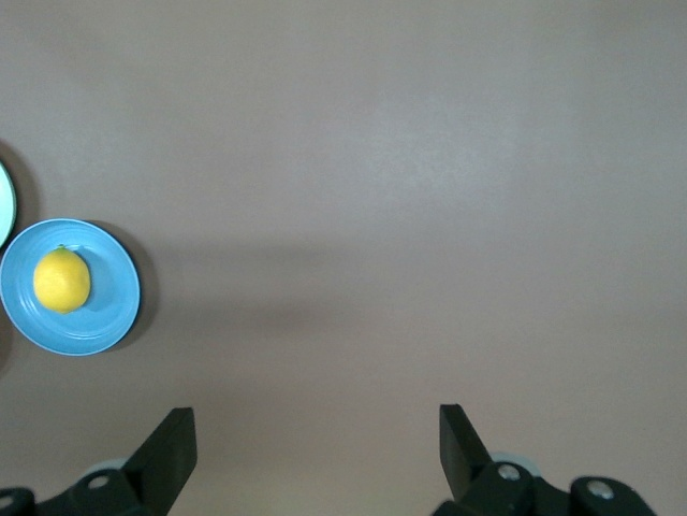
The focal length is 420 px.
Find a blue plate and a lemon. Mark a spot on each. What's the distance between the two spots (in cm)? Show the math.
Blue plate: pixel (106, 313), depth ~ 60.3 cm
Lemon: pixel (61, 282), depth ~ 54.2 cm
Difference across the image ~ 5.5 cm
Depth difference = 60.3 - 54.2 = 6.1 cm
Distance = sqrt(difference across the image**2 + depth difference**2) = sqrt(5.5**2 + 6.1**2) = 8.2 cm
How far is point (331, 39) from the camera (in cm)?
55.2
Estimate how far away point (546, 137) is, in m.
0.567
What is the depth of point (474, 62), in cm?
55.4
